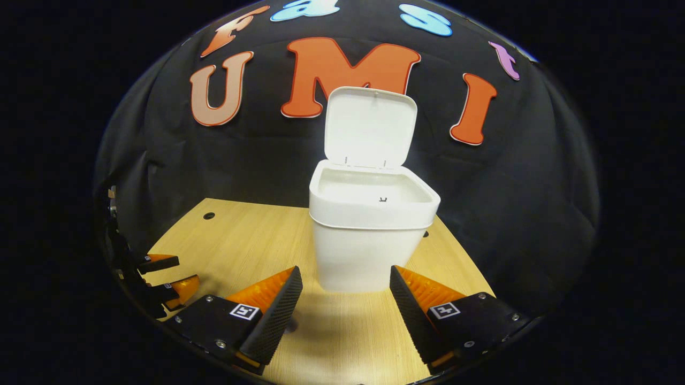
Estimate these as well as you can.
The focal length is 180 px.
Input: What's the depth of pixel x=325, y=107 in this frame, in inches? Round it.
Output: ~15 inches
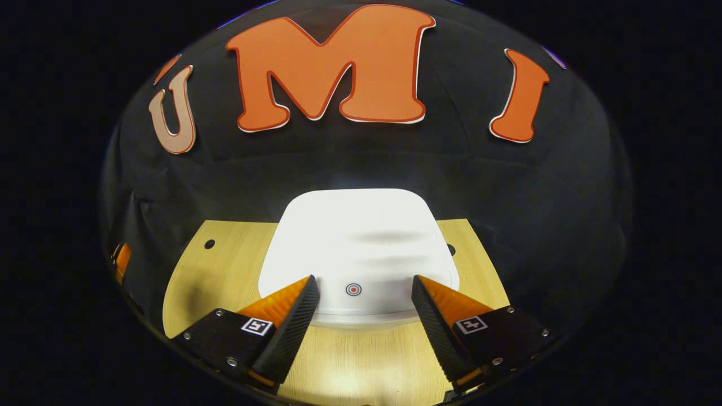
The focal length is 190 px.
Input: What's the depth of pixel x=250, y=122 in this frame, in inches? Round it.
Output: ~10 inches
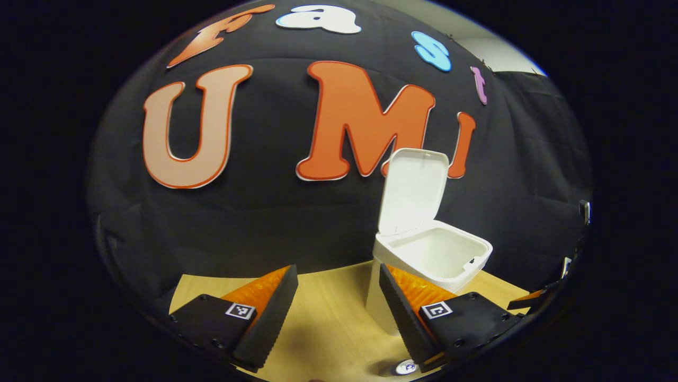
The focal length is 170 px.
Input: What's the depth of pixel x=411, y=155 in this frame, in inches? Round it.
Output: ~13 inches
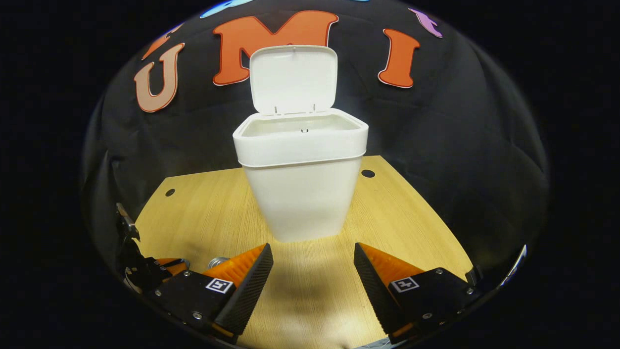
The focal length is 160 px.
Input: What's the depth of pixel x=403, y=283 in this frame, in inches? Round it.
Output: ~2 inches
